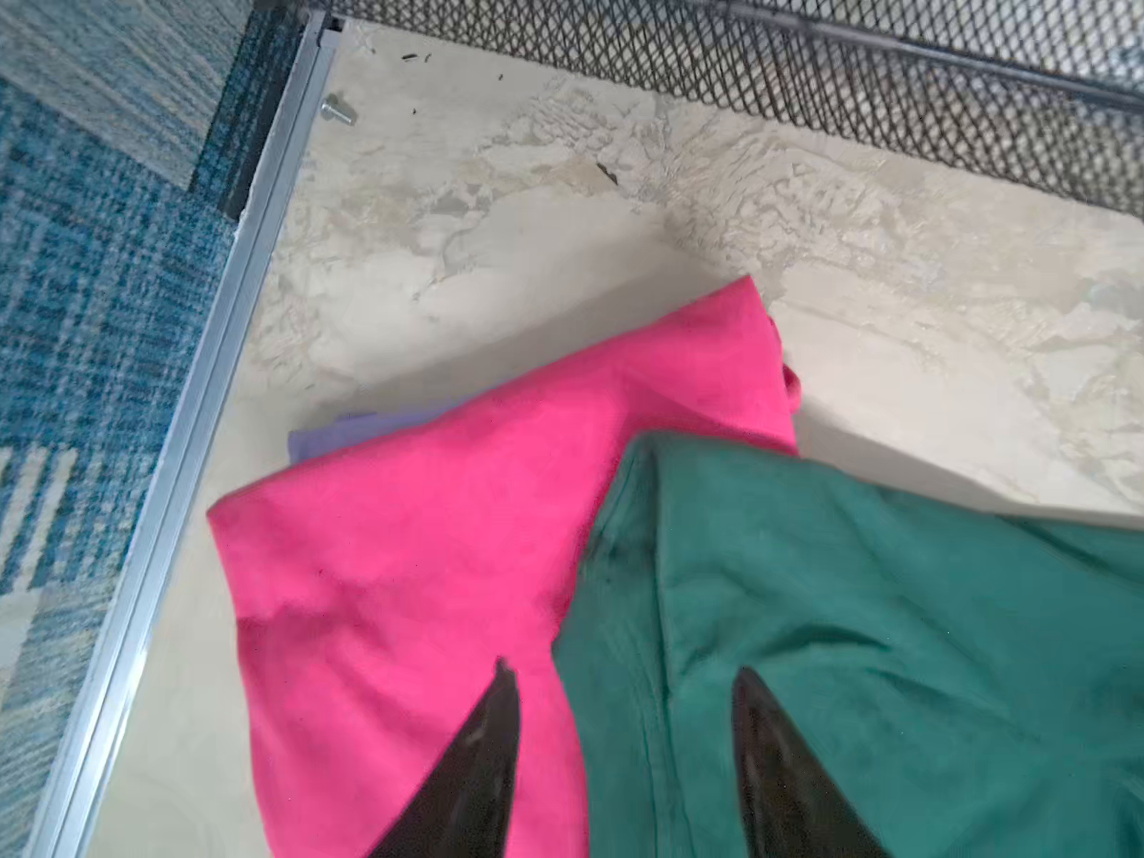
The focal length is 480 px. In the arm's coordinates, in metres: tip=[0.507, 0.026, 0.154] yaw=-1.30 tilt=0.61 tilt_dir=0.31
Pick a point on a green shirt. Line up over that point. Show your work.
Green shirt: at (968, 669)
Where the gripper would land: (626, 600)
Error right in the picture ≈ 0.145 m
Error up in the picture ≈ -0.034 m
Picture right, in the arm's axes = (cos(yaw), sin(yaw)) = (cos(-1.30), sin(-1.30)) = (0.267, -0.964)
Picture up, in the arm's axes = (-sin(yaw), cos(yaw)) = (0.964, 0.267)
Move = error right × picture right + error up × picture up = 0.145 × (0.267, -0.964) + (-0.034) × (0.964, 0.267) = (0.006, -0.149) m
Target = tip + move = (0.507, 0.026) + (0.006, -0.149) = (0.513, -0.123) m
Distance to move = √(0.006² + (-0.149)²) = 0.149 m
Lined up to begin with (within 0.02 m)? 0.149 ≥ 0.02, so no
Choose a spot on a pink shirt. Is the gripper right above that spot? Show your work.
Pink shirt: at (425, 556)
Where the gripper would land: (626, 600)
Error right in the picture ≈ -0.078 m
Error up in the picture ≈ 0.013 m
Picture right, in the arm's axes = (cos(yaw), sin(yaw)) = (cos(-1.30), sin(-1.30)) = (0.267, -0.964)
Picture up, in the arm's axes = (-sin(yaw), cos(yaw)) = (0.964, 0.267)
Move = error right × picture right + error up × picture up = -0.078 × (0.267, -0.964) + 0.013 × (0.964, 0.267) = (-0.008, 0.079) m
Target = tip + move = (0.507, 0.026) + (-0.008, 0.079) = (0.499, 0.105) m
Distance to move = √((-0.008)² + 0.079²) = 0.079 m
Lined up (within 0.02 m)? 0.079 ≥ 0.02, so no
